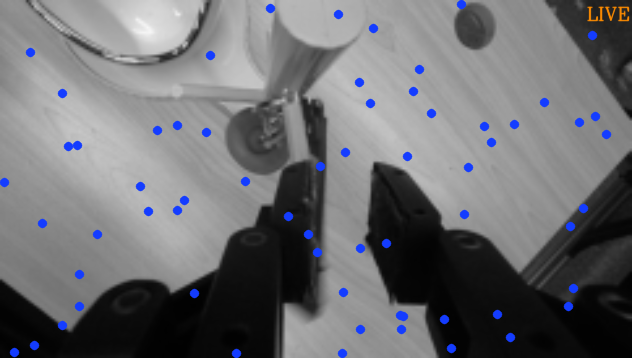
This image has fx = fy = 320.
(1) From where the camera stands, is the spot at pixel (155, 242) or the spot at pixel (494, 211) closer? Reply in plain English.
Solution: The spot at pixel (155, 242), I think.
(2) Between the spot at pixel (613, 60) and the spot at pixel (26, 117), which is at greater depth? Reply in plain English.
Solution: The farther one is the spot at pixel (613, 60).
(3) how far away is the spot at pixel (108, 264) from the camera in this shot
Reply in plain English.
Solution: The depth is 309 millimetres.
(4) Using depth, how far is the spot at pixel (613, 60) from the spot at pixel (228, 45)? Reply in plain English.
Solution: 1483 millimetres or so.
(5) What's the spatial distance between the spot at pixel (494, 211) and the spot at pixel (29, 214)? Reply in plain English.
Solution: Close to 477 millimetres.
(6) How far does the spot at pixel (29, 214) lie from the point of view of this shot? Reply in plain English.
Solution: Approximately 295 millimetres.
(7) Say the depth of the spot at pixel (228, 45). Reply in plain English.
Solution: Somewhere near 301 millimetres.
